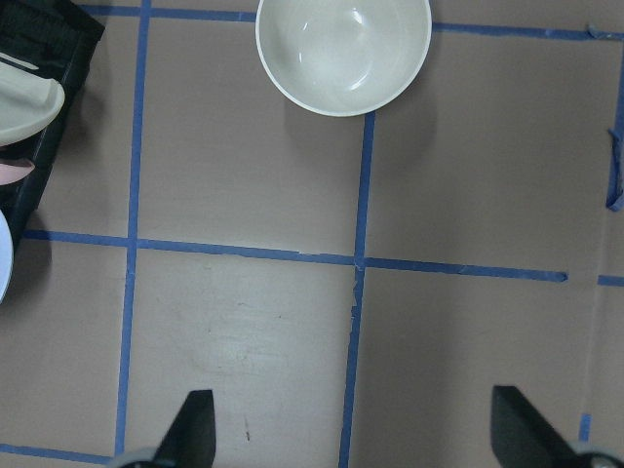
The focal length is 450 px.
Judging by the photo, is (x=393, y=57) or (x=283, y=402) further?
(x=283, y=402)

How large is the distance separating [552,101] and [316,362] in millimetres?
354

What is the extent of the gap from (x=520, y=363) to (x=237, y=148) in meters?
0.36

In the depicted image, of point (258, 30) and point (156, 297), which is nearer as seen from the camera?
point (258, 30)

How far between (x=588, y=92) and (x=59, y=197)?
552 mm

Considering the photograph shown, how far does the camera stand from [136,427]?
489mm

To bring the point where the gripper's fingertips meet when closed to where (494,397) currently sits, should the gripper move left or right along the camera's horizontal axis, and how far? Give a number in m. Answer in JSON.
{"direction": "right", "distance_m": 0.044}

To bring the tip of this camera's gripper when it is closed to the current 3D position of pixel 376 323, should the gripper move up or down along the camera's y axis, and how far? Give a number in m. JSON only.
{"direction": "down", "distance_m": 0.033}

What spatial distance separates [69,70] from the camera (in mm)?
456

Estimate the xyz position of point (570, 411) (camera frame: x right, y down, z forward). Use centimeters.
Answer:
(26.1, 17.9, 45.9)

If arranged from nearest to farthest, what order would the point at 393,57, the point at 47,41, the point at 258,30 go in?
the point at 258,30, the point at 393,57, the point at 47,41

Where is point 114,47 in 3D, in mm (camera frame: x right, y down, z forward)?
(-209, -197, 472)

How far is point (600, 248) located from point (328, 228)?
0.27 m

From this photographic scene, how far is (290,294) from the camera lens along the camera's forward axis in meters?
0.47

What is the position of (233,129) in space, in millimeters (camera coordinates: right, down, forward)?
(-84, -111, 469)

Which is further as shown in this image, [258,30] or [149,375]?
[149,375]

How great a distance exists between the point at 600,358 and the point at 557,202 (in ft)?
0.54

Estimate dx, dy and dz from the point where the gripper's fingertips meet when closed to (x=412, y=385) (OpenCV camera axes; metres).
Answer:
(0.090, 0.098, 0.309)

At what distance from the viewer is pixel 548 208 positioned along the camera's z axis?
450mm

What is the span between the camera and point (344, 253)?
46.7 centimetres

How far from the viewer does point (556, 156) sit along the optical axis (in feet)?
1.47

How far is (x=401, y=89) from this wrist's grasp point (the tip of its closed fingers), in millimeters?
301

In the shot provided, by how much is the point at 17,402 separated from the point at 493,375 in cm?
51.3

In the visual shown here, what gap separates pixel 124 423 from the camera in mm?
489

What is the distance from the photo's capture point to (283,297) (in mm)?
473

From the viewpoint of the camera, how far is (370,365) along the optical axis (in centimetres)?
47.1

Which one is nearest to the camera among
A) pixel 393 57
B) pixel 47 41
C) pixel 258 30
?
pixel 258 30
